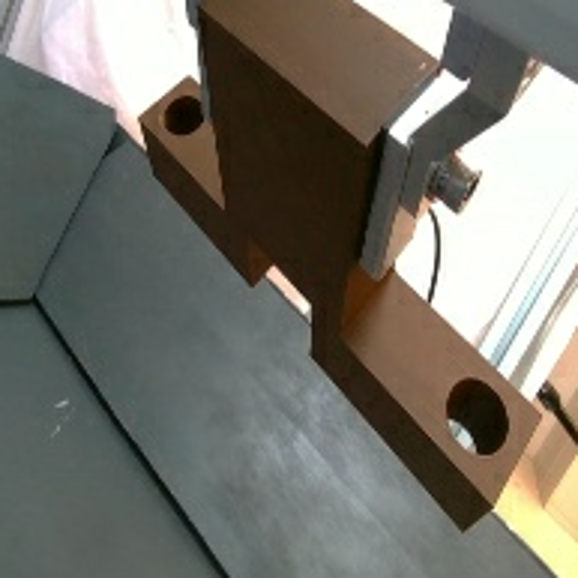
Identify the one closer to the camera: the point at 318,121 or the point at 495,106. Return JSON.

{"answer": "point at 495,106"}

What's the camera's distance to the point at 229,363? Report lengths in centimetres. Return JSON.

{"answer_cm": 49.8}

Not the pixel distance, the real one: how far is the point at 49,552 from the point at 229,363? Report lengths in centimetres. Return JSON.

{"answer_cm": 21.4}

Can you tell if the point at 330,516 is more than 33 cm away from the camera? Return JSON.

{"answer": true}

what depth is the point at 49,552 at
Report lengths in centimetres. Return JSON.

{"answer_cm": 33.2}

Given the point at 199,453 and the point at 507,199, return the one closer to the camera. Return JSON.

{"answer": "point at 199,453"}

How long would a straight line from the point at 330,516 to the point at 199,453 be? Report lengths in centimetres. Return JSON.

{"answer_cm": 13.2}

